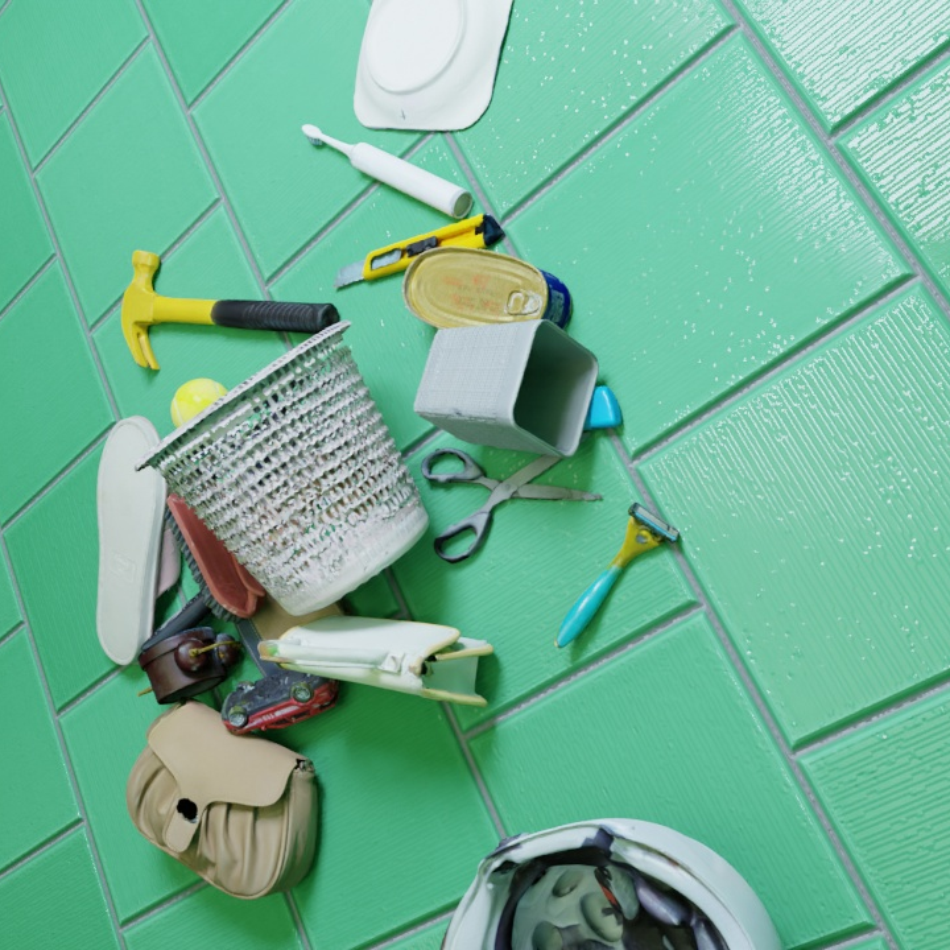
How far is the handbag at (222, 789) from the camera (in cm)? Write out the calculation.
Edge pixels: (134, 763), (315, 859)
Real size across the line of sight ≈ 19.8 cm
Size in the image = √((315 - 134)² + (859 - 763)²) = 205 px
Focal length ≈ 1210 px
Distance = focal length × real size / size in the image = 1210 × 19.8 / 205 = 116.9 cm
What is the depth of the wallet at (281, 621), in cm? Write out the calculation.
Edge pixels: (259, 668), (338, 604)
Real size across the line of sight ≈ 9.8 cm
Size in the image = √((338 - 259)² + (668 - 604)²) = 102 px
Distance = focal length × real size / size in the image = 1210 × 9.8 / 102 = 116.3 cm
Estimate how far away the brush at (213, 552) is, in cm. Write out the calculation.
Edge pixels: (166, 502), (260, 607)
Real size across the line of sight ≈ 13.6 cm
Size in the image = √((260 - 166)² + (607 - 502)²) = 141 px
Distance = focal length × real size / size in the image = 1210 × 13.6 / 141 = 116.7 cm
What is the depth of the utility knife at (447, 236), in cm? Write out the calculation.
Edge pixels: (337, 274), (501, 227)
Real size across the line of sight ≈ 15.8 cm
Size in the image = √((501 - 337)² + (274 - 227)²) = 171 px
Distance = focal length × real size / size in the image = 1210 × 15.8 / 171 = 111.8 cm
